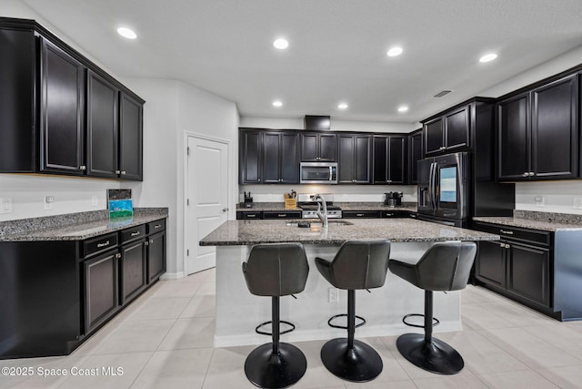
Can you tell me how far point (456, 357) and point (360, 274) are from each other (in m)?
1.04

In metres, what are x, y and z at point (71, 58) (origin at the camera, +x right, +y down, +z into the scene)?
(-1.91, -1.18, 2.19)

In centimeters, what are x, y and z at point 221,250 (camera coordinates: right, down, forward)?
(-56, 45, 202)

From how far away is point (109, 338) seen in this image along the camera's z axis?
2.16 m

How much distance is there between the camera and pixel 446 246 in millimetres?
1688

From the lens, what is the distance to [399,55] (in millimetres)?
2832

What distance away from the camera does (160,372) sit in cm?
177

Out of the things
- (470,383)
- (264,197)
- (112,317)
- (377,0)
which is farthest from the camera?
(264,197)

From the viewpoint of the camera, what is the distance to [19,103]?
1.85 metres

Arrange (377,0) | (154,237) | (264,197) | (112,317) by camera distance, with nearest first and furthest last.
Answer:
1. (377,0)
2. (112,317)
3. (154,237)
4. (264,197)

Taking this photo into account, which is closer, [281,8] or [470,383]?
[470,383]

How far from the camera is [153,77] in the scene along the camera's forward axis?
3479 millimetres

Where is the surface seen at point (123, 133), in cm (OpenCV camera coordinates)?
(-201, -73, 302)

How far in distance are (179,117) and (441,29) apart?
10.6ft

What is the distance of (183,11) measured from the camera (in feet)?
7.07

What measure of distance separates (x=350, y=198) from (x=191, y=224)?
3280 mm

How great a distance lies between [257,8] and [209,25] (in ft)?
1.70

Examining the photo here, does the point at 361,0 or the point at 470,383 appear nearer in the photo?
the point at 470,383

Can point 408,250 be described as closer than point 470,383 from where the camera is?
No

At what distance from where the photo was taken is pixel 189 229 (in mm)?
3689

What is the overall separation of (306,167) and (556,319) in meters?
3.79

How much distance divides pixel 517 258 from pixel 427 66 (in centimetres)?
241

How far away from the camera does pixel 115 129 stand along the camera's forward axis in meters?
2.88
